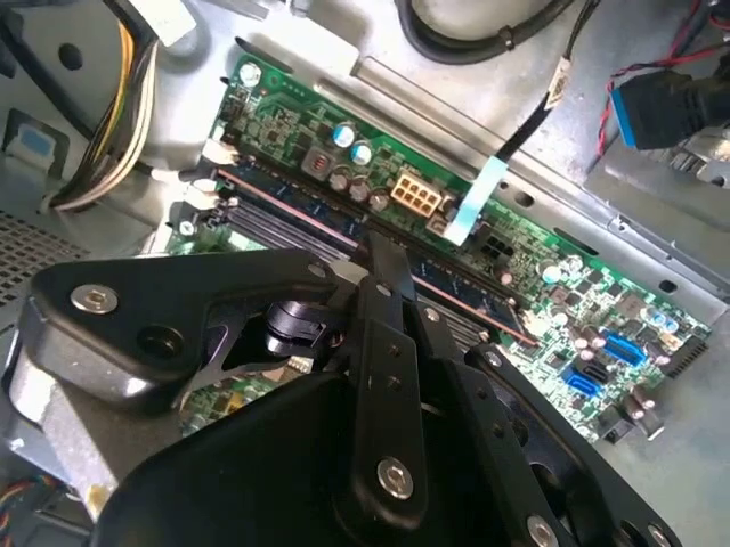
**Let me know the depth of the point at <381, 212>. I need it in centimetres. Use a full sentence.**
The point at <381, 212> sits 19.2cm from the camera.

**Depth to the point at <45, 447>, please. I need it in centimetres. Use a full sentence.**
The camera sees the point at <45, 447> at a depth of 7.1cm.

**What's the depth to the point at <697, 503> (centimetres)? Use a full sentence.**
The estimated depth of the point at <697, 503> from the camera is 18.7cm.

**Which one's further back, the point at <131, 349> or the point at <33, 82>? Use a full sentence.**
In terms of distance to the camera, between the point at <131, 349> and the point at <33, 82> the larger belongs to the point at <33, 82>.

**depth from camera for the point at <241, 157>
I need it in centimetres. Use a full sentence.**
Relative to the camera, the point at <241, 157> sits at a depth of 17.7cm.

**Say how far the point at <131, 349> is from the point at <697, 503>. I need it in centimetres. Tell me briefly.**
Straight-line distance, the point at <131, 349> to the point at <697, 503>: 22.8cm.

